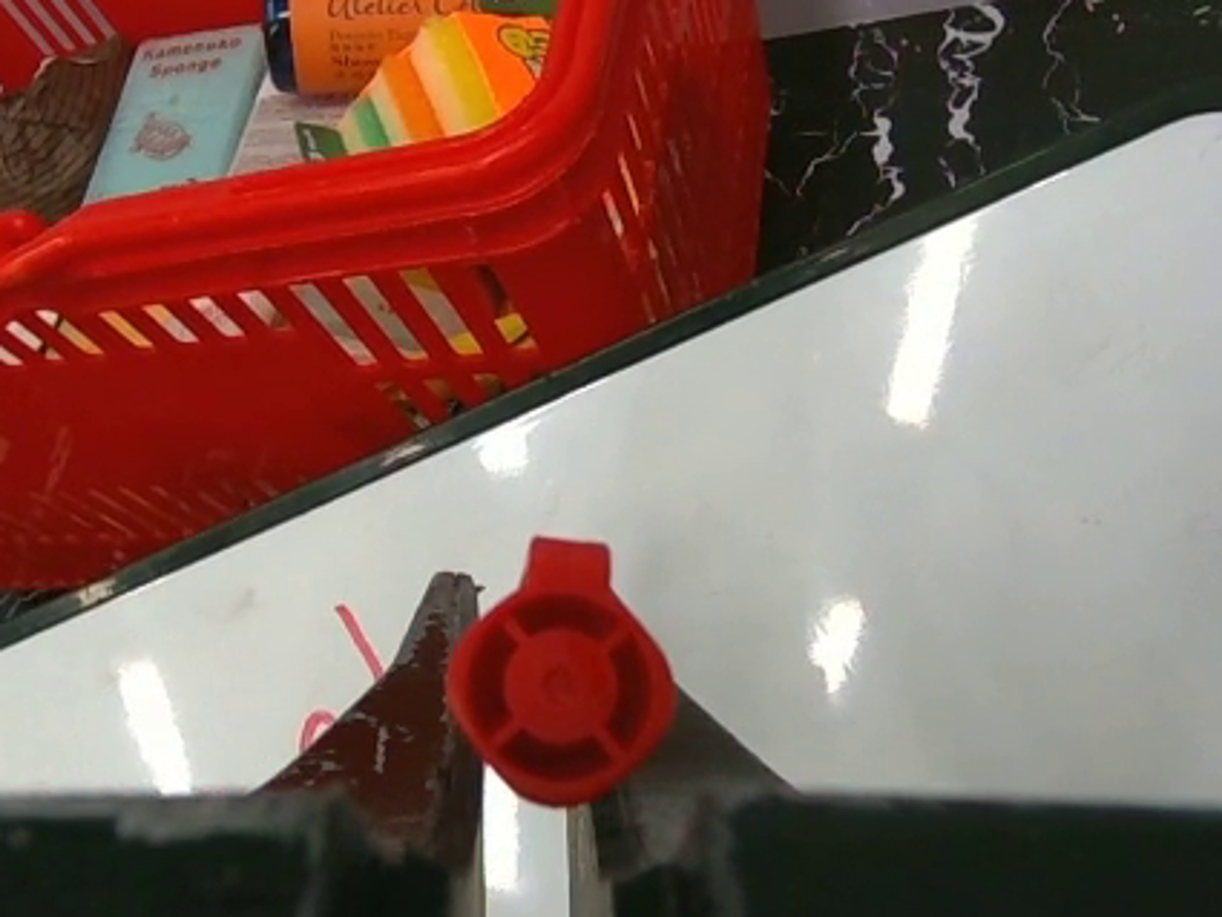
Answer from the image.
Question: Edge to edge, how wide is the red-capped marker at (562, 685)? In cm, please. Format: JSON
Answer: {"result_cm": 1.4}

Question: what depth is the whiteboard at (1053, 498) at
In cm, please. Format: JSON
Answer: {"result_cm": 19.7}

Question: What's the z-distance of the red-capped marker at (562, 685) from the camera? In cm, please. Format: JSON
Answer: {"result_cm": 7.8}

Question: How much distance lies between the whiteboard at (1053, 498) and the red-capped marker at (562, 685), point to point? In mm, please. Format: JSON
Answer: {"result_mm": 148}

